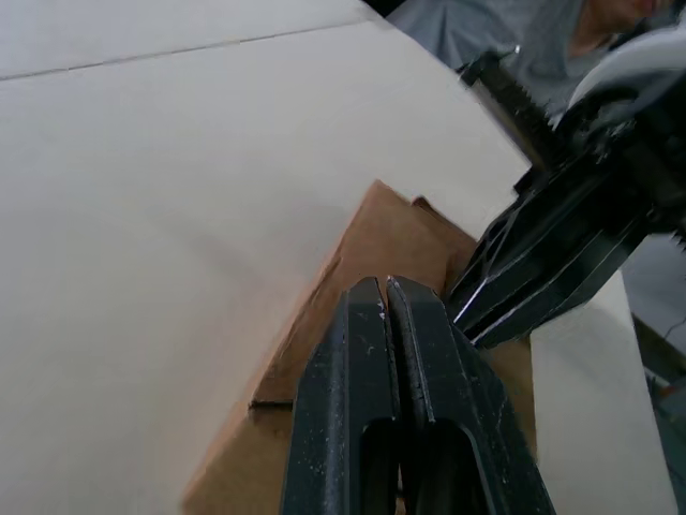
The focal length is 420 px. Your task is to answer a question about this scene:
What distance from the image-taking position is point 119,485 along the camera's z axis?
0.326 ft

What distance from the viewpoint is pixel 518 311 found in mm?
100

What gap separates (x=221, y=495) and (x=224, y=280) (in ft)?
0.276

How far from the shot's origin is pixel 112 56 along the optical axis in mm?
200

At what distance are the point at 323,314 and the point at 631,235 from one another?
0.088 metres

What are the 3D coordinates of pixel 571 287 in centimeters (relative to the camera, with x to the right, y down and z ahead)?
(5.7, 0.7, 10.3)

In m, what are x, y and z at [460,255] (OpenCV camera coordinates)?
(0.039, 0.000, 0.138)

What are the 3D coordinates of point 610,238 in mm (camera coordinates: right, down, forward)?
(72, -5, 112)

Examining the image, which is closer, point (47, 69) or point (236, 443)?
point (236, 443)

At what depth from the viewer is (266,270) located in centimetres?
17.3

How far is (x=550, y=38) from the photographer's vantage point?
82.4 cm

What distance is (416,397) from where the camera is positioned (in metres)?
0.061

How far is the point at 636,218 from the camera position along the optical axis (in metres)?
0.116

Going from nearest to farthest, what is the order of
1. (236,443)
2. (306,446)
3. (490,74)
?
(306,446) → (236,443) → (490,74)

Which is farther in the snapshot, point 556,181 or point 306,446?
point 556,181

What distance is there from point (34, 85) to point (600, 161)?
20.9 centimetres

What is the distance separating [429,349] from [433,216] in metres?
0.086

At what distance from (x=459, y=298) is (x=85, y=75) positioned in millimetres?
189

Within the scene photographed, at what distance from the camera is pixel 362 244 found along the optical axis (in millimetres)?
126

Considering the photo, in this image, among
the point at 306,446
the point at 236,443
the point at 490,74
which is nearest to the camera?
the point at 306,446

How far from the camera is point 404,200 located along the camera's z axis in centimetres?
14.4

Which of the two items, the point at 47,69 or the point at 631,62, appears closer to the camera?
the point at 631,62
